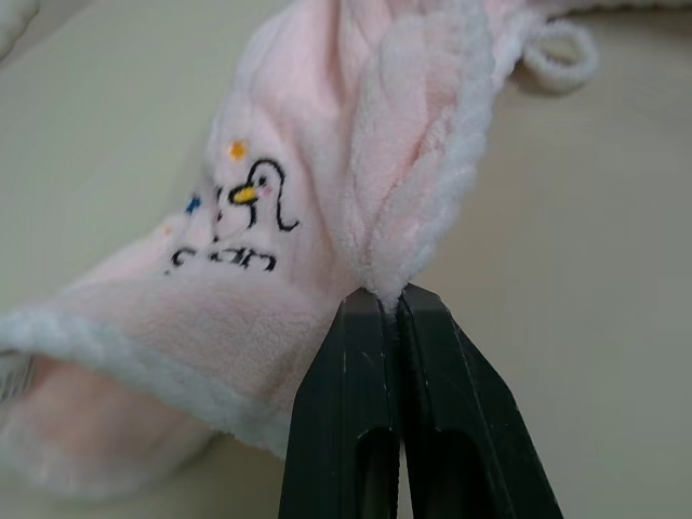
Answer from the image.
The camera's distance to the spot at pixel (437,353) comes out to 2.7 inches.
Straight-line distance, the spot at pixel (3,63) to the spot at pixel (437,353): 17.3 inches.
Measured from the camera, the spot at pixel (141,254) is 6.2 inches away.
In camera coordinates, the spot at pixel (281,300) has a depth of 4.5 inches.
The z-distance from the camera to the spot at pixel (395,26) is 5.4 inches.
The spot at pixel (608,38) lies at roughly 6.0 inches from the camera.
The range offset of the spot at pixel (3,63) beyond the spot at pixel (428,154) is 9.6 inches.
